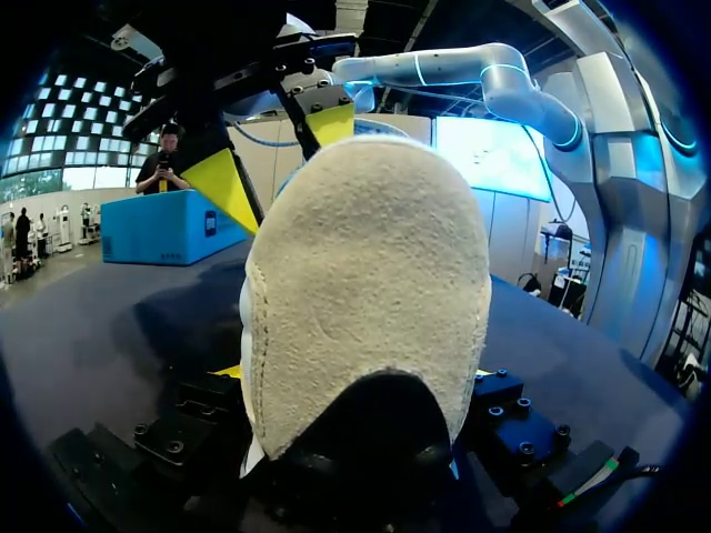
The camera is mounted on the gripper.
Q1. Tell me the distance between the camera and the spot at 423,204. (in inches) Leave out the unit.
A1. 2

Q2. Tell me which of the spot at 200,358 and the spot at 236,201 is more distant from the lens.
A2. spot at 200,358

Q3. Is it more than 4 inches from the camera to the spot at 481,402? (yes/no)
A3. no

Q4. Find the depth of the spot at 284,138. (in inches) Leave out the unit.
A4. 85

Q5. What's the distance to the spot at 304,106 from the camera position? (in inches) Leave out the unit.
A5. 4

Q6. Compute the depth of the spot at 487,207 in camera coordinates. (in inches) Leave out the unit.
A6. 84

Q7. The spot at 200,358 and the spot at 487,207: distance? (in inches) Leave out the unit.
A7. 104

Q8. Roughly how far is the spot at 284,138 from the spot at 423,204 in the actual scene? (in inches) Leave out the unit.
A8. 104

